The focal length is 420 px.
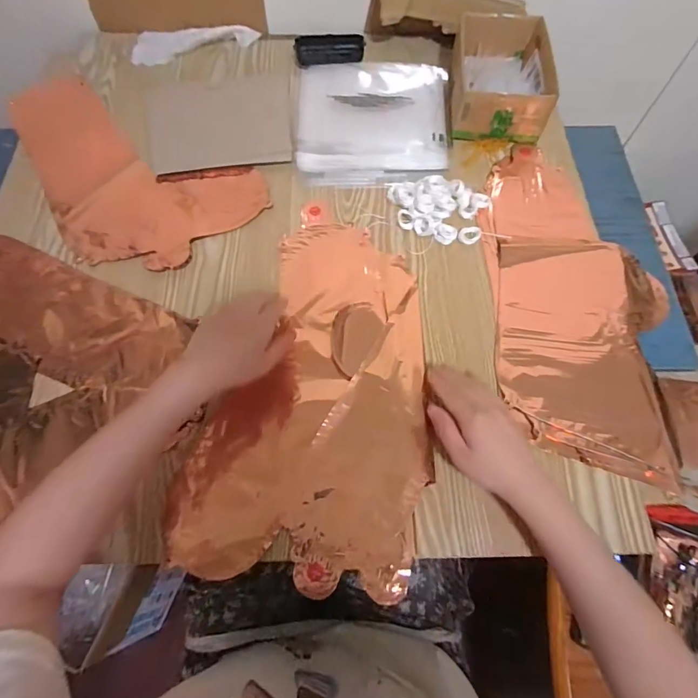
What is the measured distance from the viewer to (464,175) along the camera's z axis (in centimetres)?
61.6

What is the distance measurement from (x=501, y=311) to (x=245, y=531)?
366mm

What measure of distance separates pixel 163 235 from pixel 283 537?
402mm

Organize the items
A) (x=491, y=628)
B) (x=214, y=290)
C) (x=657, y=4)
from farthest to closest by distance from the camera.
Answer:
(x=491, y=628)
(x=657, y=4)
(x=214, y=290)

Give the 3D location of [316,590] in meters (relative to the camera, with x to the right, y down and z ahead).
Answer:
(-0.030, 0.222, 0.385)

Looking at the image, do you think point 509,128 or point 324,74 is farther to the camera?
point 324,74

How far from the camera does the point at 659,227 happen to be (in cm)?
96.1

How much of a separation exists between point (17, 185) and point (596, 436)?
2.622 feet

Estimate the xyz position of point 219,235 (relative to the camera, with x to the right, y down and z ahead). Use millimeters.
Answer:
(-167, -147, 543)

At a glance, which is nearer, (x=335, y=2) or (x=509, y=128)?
(x=509, y=128)

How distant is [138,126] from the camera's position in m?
0.625

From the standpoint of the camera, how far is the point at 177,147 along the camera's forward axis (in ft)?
1.994

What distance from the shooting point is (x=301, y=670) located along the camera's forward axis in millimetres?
408

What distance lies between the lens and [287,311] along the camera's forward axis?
0.500 meters

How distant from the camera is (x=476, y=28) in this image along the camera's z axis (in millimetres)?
622

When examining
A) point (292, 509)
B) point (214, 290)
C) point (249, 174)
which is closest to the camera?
point (292, 509)

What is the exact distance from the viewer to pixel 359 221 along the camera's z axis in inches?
21.69

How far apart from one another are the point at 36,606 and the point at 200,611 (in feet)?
0.799

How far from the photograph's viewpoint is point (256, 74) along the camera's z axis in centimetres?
66.9

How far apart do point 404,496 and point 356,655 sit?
0.185 meters

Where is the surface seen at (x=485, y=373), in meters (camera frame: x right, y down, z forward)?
(0.152, 0.027, 0.464)

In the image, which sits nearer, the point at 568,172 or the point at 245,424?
the point at 245,424

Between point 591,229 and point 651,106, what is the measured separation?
1.844ft
